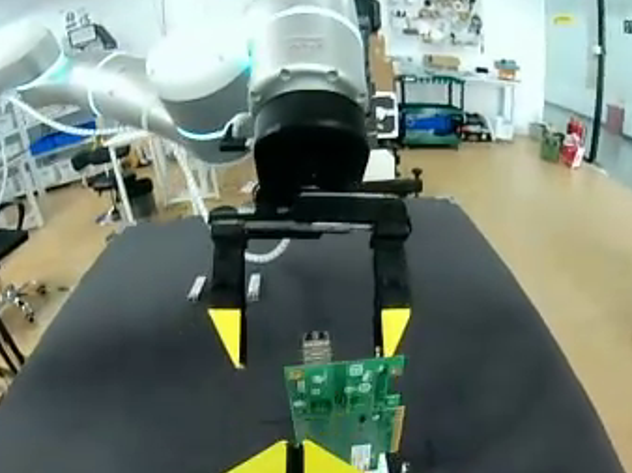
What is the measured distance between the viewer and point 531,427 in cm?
28.9

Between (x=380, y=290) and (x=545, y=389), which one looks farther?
(x=545, y=389)

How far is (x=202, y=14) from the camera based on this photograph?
3390 millimetres

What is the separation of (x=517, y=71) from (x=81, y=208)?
15.408ft

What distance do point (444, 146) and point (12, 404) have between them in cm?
392.5

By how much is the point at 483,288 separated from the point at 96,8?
457.2 cm

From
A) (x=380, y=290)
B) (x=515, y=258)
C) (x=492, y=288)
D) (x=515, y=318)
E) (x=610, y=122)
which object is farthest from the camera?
(x=610, y=122)

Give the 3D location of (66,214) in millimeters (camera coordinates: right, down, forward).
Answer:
(-2385, -311, 3272)

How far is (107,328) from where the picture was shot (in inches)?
18.77

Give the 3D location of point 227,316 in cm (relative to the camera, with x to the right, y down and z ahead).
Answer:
(-5.6, 4.9, 23.9)

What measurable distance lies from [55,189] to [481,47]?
5245mm

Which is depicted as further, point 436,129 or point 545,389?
point 436,129

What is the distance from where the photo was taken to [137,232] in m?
0.738

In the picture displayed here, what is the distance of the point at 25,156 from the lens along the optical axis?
3.388m

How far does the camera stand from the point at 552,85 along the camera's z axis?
377.9 cm

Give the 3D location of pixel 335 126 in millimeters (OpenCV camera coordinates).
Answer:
(11, -62, 214)

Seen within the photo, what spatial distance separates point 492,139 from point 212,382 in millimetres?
4318

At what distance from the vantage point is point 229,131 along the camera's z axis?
11.92 inches

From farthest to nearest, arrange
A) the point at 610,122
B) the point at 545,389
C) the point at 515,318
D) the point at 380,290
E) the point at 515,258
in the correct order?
the point at 610,122 → the point at 515,258 → the point at 515,318 → the point at 545,389 → the point at 380,290

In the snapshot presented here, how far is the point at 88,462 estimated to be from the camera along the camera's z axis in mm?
287

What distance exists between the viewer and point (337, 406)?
0.687ft

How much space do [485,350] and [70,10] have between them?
15.959 ft

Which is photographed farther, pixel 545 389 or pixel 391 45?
pixel 391 45
